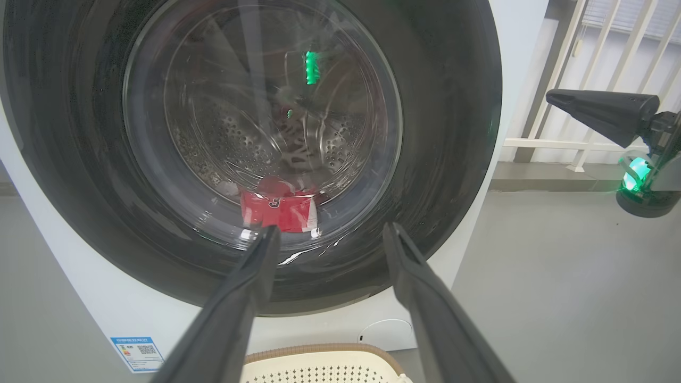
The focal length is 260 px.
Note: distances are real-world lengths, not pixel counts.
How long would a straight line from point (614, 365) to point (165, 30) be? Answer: 99.8 cm
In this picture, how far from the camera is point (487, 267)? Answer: 82.7 cm
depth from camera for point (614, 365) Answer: 55.1 cm
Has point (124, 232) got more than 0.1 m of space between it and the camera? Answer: Yes
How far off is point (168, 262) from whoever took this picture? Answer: 31.7 cm
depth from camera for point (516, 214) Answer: 113.8 cm
